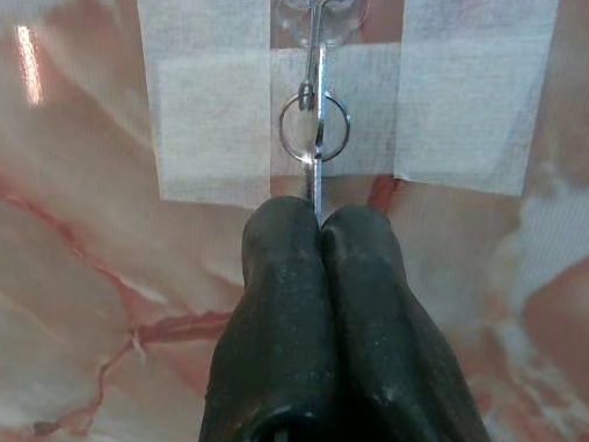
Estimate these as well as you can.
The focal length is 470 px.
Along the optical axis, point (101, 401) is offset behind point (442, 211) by 0.057m.
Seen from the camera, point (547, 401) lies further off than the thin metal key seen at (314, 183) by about 0.031m.
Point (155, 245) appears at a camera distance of 0.143m.
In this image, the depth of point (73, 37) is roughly 0.113m.
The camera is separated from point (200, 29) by 0.109m.
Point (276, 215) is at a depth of 0.104m.
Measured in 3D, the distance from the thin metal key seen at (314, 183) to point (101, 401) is 0.128m.
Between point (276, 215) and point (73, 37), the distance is 0.068m.
